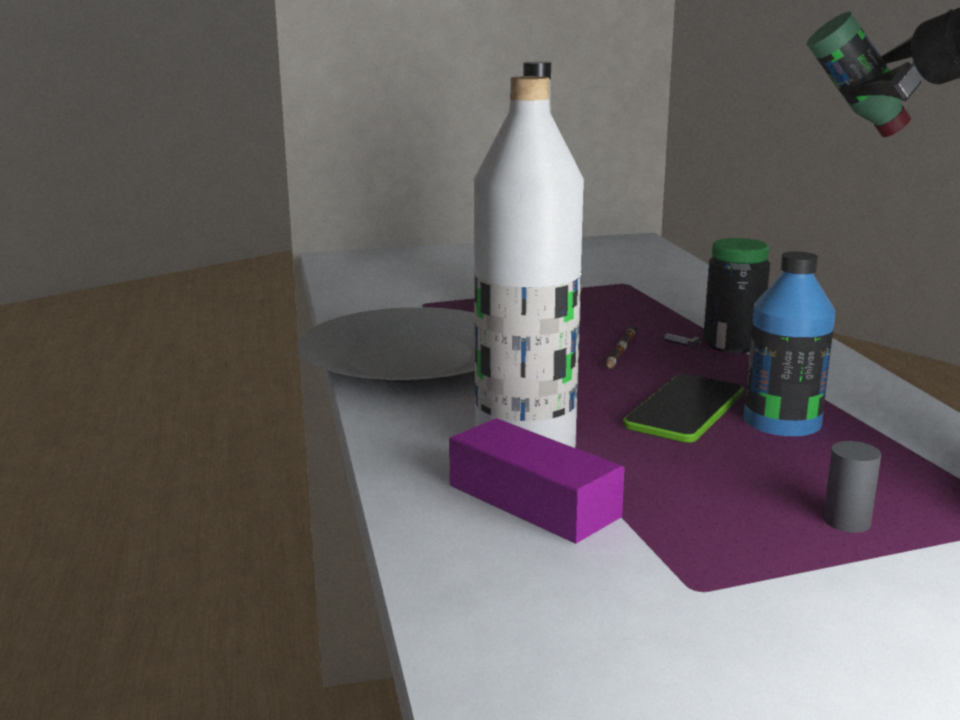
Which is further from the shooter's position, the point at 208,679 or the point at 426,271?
the point at 208,679

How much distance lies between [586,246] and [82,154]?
10.134 ft

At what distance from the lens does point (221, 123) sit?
439.5cm

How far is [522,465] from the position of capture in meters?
0.76

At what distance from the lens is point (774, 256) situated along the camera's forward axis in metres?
3.74

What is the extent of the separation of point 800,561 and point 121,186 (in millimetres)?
3949

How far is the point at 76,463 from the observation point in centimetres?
266.3

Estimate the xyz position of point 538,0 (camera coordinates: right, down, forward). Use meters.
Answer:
(0.085, -0.525, 1.491)

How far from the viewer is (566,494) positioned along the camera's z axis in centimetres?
72.9

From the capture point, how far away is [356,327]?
1.16m

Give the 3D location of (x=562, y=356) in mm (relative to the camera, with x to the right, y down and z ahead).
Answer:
(67, -3, 835)

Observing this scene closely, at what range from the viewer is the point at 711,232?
3.93m

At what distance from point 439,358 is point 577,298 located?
288 mm

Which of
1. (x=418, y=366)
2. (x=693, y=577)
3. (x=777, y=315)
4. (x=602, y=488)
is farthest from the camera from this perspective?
(x=418, y=366)

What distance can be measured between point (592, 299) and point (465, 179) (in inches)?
14.20

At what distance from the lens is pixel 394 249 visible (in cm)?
155.7

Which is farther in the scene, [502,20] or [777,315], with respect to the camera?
[502,20]
